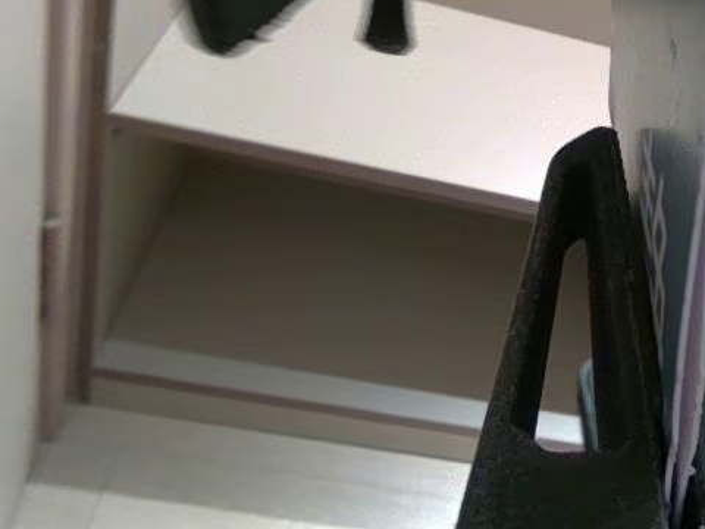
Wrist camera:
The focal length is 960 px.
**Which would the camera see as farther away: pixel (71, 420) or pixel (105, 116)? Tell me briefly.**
From the camera's viewpoint, the farther of pixel (71, 420) and pixel (105, 116) is pixel (71, 420).

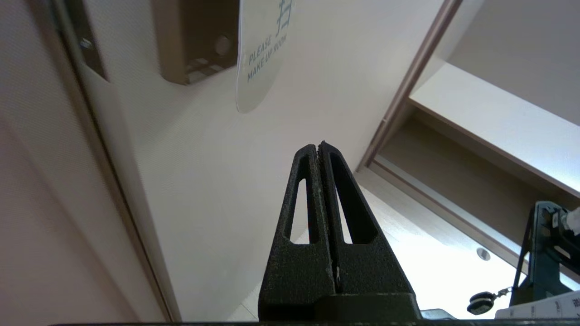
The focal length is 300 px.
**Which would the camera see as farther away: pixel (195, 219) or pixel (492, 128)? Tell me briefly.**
From the camera's viewpoint, the farther of pixel (195, 219) and pixel (492, 128) is pixel (492, 128).

